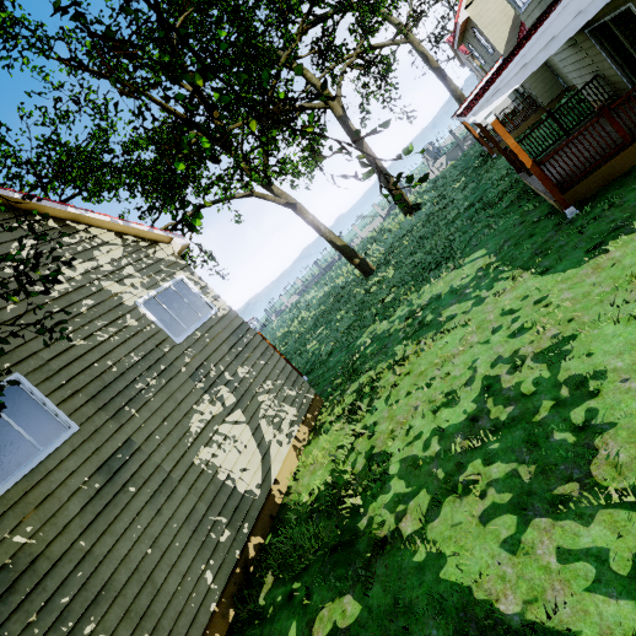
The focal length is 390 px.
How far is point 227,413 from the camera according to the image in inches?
351

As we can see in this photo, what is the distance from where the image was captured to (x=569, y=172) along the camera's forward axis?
10105 mm

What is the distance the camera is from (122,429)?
699cm

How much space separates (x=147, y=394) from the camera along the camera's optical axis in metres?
7.76

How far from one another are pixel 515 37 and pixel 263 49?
474 inches

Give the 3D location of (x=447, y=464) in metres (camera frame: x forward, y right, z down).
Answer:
(5.62, 1.79, 2.06)

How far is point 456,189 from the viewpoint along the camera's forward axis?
2379cm

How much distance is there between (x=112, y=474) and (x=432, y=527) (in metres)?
5.14

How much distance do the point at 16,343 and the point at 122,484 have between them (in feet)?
10.2

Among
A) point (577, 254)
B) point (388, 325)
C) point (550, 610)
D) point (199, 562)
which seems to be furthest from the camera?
point (388, 325)

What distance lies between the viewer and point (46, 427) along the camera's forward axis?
616cm

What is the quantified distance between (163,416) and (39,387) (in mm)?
2263

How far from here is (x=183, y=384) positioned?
28.0 feet

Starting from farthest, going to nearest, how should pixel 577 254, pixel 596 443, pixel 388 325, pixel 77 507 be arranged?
pixel 388 325 → pixel 577 254 → pixel 77 507 → pixel 596 443

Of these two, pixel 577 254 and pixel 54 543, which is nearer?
pixel 54 543

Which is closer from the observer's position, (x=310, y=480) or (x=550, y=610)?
(x=550, y=610)

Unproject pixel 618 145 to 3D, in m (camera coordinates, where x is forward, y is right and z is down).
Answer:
(8.70, 6.19, -3.57)

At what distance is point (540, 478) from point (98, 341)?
7.69m

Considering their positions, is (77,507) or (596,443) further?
(77,507)

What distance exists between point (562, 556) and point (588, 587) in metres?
0.32

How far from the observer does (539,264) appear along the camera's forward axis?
329 inches

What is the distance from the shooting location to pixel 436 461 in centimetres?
585

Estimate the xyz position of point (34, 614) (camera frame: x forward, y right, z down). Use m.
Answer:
(4.80, -3.70, 3.87)
